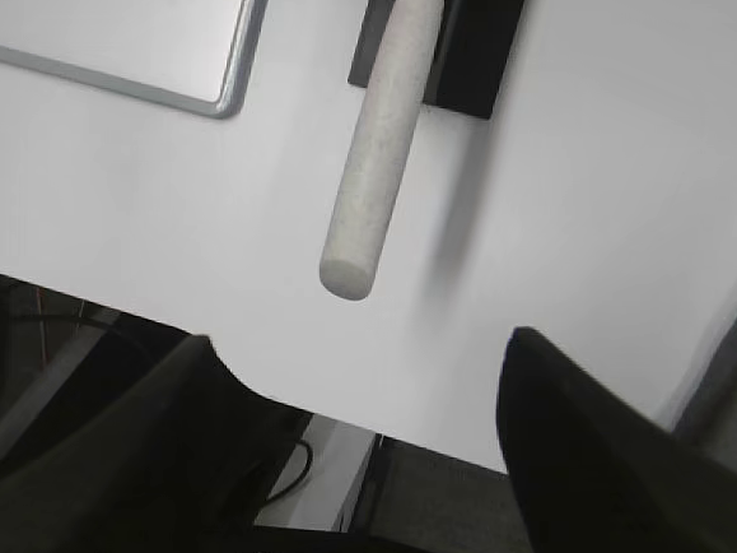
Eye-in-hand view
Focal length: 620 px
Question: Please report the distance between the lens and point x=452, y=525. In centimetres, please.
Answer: Around 53.3 cm

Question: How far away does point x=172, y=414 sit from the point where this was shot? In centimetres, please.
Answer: Around 9.4 cm

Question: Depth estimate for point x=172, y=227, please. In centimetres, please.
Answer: Around 35.2 cm

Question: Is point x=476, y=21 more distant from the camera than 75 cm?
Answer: Nope

